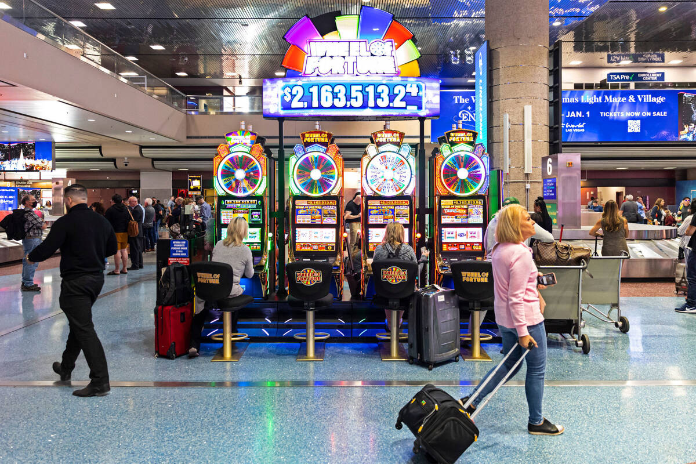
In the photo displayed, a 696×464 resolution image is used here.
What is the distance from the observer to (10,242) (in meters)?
12.3

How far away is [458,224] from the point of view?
6176 mm

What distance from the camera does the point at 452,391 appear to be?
406cm

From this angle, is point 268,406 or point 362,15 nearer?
point 268,406

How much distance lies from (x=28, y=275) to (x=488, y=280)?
7163 mm

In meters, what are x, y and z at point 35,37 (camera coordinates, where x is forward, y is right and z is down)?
(8.86, -5.19, -3.23)

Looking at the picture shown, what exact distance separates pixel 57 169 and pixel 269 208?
15586 millimetres

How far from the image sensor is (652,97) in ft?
48.3

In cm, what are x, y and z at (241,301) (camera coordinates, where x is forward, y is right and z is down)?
(491, -98, 64)

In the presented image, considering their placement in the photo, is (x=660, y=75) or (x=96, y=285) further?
(x=660, y=75)

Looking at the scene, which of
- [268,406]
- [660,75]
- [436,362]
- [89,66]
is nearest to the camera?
[268,406]

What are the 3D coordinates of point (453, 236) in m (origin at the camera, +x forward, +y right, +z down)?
(6.19, 1.23, 0.05)

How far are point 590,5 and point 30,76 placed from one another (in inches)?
432

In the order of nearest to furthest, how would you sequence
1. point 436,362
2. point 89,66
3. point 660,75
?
point 436,362
point 89,66
point 660,75

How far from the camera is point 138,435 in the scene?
10.7 feet

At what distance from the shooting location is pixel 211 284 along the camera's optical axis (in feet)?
15.5

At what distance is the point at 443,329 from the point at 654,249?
21.4 ft

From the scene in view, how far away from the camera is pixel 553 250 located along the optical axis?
17.4 feet

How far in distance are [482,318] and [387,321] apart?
95 centimetres

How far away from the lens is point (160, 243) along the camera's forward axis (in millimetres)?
5199

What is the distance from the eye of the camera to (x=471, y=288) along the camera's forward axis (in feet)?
15.7

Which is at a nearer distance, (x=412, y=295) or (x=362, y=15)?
(x=412, y=295)

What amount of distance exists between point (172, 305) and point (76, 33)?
7733mm
